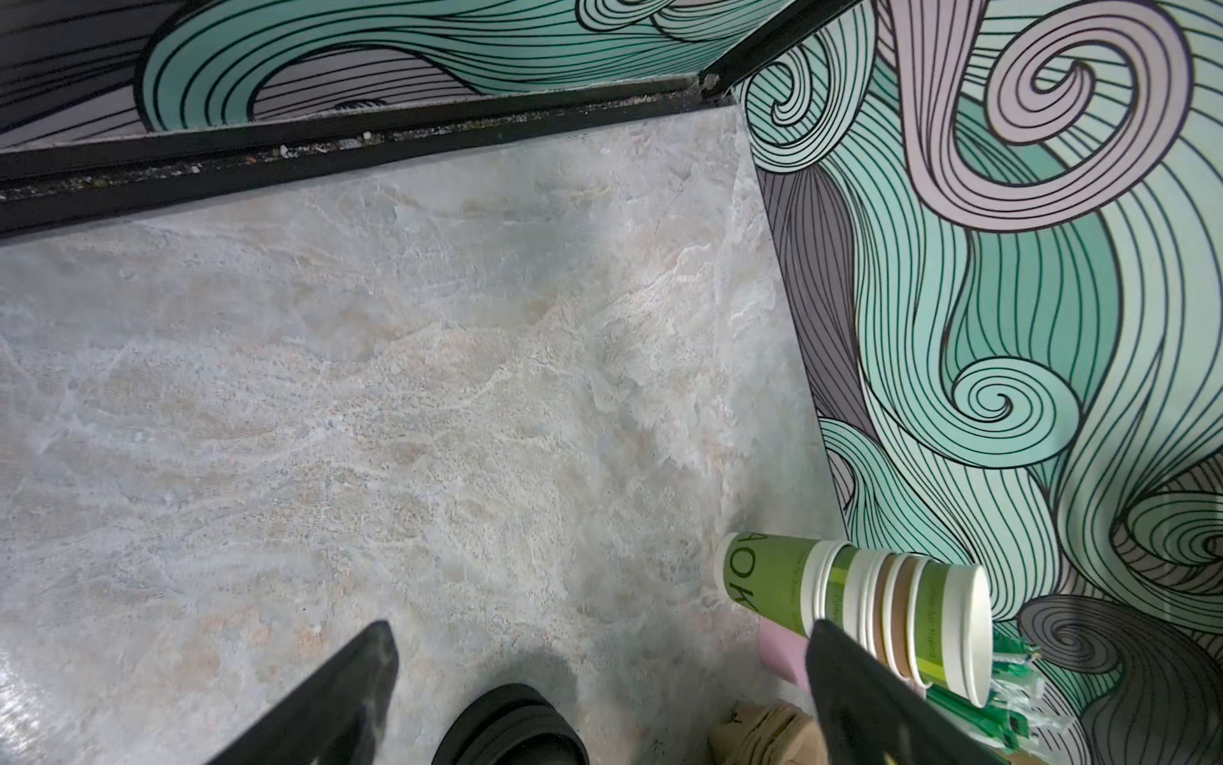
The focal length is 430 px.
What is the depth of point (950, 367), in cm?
51.3
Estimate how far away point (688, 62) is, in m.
0.479
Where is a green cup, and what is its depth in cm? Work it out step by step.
Position in the image: (766, 567)
Opposite edges: (717, 577), (814, 588)
Apparent size = sqrt((814 - 717)^2 + (588 - 577)^2) = 98 px
Actual size: about 9.2 cm
Distance from the camera = focal length * actual size / apparent size = 430 * 9.2 / 98 = 40.4 cm
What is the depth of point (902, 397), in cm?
56.3
